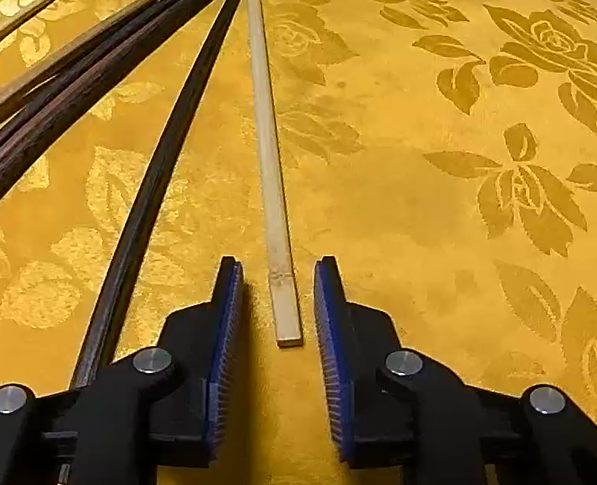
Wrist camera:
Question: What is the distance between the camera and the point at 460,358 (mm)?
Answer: 124 millimetres

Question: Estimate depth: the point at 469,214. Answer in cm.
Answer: 15.0 centimetres

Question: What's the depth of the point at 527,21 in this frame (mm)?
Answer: 217 millimetres

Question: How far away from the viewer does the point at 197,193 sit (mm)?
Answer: 151 millimetres

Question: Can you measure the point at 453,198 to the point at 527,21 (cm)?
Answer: 14.3 centimetres

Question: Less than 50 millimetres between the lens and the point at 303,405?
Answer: Nope

